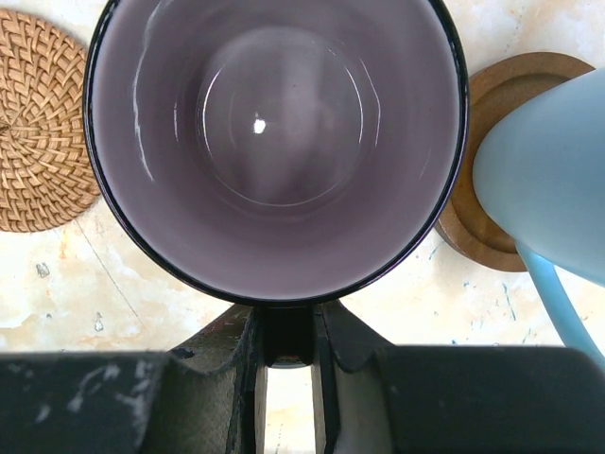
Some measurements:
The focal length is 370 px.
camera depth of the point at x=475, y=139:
0.182 metres
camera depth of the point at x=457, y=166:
0.094 metres
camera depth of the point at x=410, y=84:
0.106 metres
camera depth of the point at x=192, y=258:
0.097 metres
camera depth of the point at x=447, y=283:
0.205 metres
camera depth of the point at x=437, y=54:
0.094 metres
